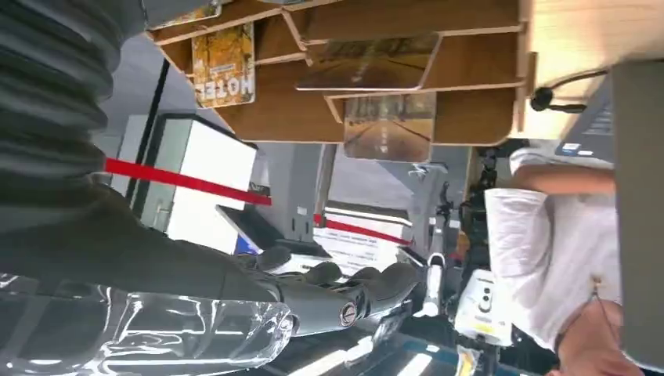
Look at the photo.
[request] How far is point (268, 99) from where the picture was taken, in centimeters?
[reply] around 24.0 centimeters
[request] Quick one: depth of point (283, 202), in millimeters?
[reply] around 1310 millimeters
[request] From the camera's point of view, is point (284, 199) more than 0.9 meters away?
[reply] yes
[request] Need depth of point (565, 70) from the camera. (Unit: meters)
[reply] around 0.322 meters
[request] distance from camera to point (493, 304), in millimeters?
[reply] around 1745 millimeters
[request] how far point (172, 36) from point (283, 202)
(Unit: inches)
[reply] around 44.5 inches
